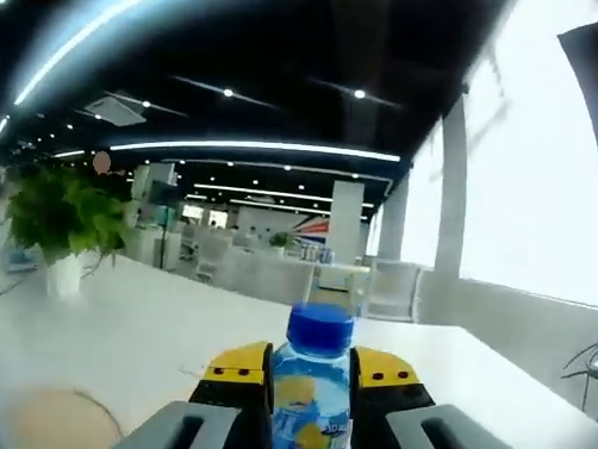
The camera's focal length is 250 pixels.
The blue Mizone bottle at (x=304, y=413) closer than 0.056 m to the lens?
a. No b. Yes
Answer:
a.
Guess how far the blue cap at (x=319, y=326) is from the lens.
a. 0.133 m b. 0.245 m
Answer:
a.
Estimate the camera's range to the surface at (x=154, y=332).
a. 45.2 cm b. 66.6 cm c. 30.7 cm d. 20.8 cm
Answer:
a.
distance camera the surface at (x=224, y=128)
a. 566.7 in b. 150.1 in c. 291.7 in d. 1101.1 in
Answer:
b.
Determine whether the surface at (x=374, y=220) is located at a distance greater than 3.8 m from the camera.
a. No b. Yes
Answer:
b.
